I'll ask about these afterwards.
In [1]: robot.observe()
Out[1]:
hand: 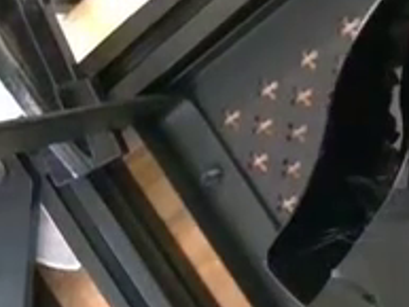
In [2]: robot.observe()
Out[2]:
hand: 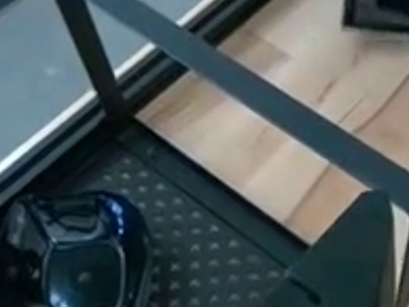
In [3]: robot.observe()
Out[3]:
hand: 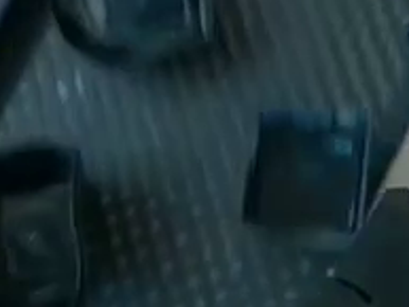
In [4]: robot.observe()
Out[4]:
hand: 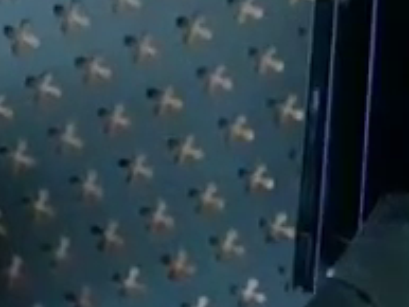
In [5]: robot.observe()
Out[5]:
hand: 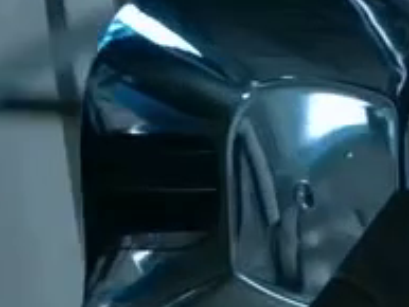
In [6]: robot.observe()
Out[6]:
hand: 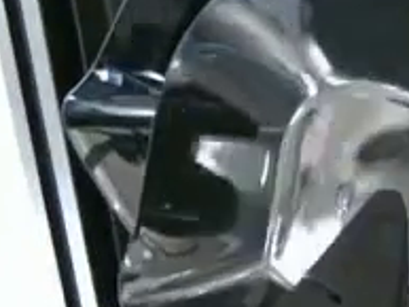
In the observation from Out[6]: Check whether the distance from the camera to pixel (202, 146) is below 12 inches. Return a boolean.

true

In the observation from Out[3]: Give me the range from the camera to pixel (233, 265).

Pixel (233, 265) sits 14.2 inches from the camera.

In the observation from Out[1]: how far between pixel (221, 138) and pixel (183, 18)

Pixel (183, 18) lies at a distance from pixel (221, 138) of about 1.6 inches.

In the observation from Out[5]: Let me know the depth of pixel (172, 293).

The z-distance from the camera to pixel (172, 293) is 5.9 inches.

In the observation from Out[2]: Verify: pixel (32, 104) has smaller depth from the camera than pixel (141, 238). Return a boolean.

false

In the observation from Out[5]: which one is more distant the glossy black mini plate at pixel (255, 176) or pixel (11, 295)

Of the pair the glossy black mini plate at pixel (255, 176) and pixel (11, 295), the one farther out is pixel (11, 295).

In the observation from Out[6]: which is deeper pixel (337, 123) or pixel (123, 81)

Given pixel (337, 123) and pixel (123, 81), the farther one from the lens is pixel (123, 81).

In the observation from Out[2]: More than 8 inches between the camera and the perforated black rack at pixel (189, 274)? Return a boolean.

true

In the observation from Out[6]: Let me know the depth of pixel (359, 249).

Looking through the camera, pixel (359, 249) is about 3.3 inches away.

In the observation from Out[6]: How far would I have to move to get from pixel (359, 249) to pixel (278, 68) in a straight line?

Straight-line distance, pixel (359, 249) to pixel (278, 68): 1.8 inches.

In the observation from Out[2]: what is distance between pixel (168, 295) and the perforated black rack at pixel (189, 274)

The segment joining pixel (168, 295) and the perforated black rack at pixel (189, 274) has a length of 0.7 inches.

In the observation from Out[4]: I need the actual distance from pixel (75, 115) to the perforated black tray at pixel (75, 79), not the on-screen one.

The estimated distance from the perforated black tray at pixel (75, 79) to pixel (75, 115) is 0.3 inches.

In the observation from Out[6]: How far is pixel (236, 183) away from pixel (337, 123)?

The 3D distance between pixel (236, 183) and pixel (337, 123) comes to 1.0 inches.

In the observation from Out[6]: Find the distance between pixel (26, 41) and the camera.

The z-distance from the camera to pixel (26, 41) is 7.5 inches.

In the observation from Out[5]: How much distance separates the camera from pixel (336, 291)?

Measured from the camera, pixel (336, 291) is 2.8 inches away.

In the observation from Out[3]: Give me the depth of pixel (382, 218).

From the look of it, pixel (382, 218) is 3.6 inches from the camera.

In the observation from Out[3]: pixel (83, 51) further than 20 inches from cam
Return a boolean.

false

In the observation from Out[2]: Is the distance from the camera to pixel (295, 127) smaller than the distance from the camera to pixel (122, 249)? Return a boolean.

true

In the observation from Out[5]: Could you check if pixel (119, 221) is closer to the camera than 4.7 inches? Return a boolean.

false

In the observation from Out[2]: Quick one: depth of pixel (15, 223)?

The estimated depth of pixel (15, 223) from the camera is 16.8 inches.

